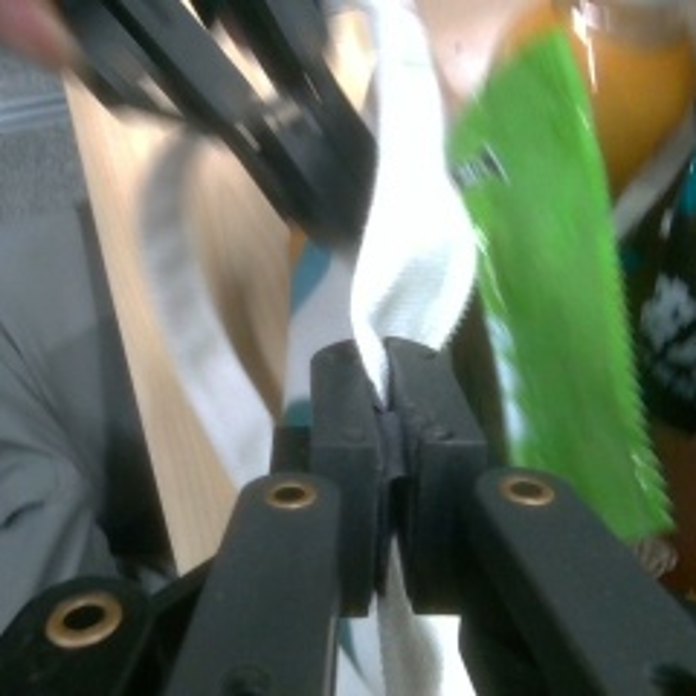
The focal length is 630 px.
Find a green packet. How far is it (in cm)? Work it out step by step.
Location: (555, 291)
Opposite edges: (482, 305), (622, 279)
Apparent size = √((622 − 482)² + (305 − 279)²) = 142 px
Real size ≈ 2.8 cm
Depth = focal length × real size ÷ apparent size = 630 × 2.8 ÷ 142 = 12.4 cm
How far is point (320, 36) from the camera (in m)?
0.138
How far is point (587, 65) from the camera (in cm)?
17.1
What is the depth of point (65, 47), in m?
0.121
